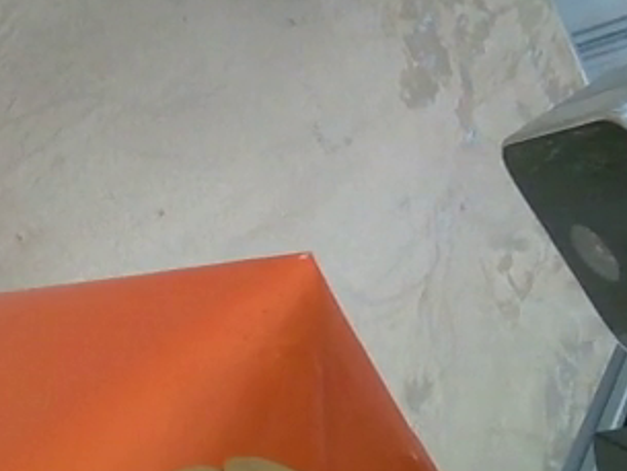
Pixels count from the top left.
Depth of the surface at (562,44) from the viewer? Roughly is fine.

Somewhere near 59 centimeters.

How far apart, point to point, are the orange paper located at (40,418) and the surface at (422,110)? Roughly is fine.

Close to 36 centimeters.

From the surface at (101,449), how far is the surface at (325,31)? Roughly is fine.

32 centimeters or so.

